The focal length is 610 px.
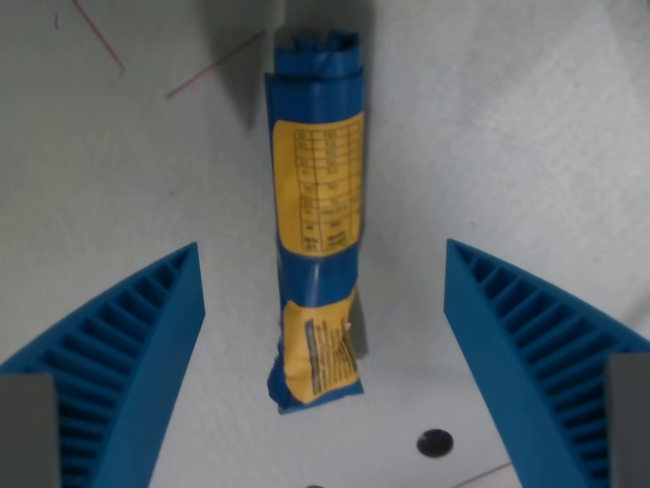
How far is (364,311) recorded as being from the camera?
277 millimetres

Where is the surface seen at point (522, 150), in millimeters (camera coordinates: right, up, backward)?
(77, 39, -245)

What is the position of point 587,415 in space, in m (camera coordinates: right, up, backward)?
(0.041, -0.026, -0.098)

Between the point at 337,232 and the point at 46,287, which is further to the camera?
the point at 46,287

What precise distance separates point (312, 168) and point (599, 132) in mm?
117

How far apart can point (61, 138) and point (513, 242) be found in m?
0.188

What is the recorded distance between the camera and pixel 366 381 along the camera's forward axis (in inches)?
11.54

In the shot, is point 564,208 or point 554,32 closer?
point 554,32

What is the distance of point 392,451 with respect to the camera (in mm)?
312

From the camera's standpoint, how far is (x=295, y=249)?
229 mm

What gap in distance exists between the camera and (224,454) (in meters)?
0.311

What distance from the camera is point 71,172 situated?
0.247 meters

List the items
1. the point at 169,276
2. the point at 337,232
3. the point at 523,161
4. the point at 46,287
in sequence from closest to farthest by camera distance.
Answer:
1. the point at 169,276
2. the point at 337,232
3. the point at 523,161
4. the point at 46,287

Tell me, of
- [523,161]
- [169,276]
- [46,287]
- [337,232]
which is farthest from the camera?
[46,287]

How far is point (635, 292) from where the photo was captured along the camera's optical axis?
0.896 ft

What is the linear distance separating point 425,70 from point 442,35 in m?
0.014

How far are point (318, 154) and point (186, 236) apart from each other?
0.080m

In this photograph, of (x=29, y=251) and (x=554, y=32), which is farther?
(x=29, y=251)

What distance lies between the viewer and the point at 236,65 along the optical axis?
23.0cm

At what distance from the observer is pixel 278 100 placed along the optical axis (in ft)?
0.688

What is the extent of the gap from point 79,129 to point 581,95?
7.60 inches

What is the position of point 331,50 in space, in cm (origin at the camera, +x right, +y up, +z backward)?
(0.1, 6.5, -20.1)
